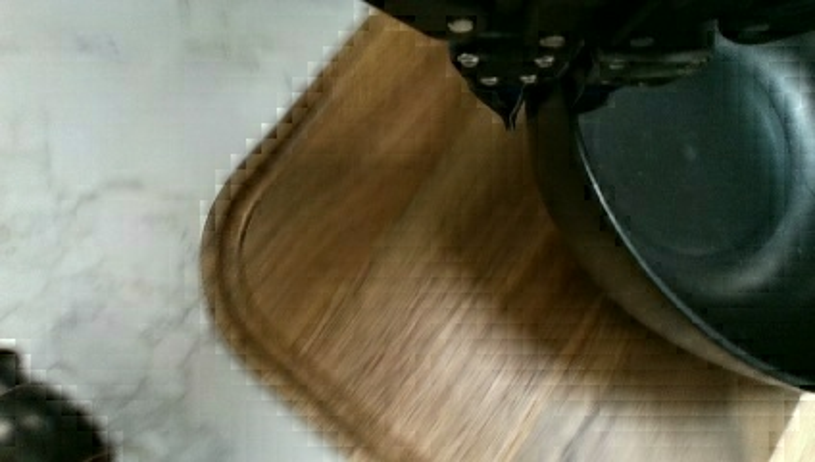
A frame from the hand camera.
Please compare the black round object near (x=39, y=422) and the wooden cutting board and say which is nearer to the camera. The black round object.
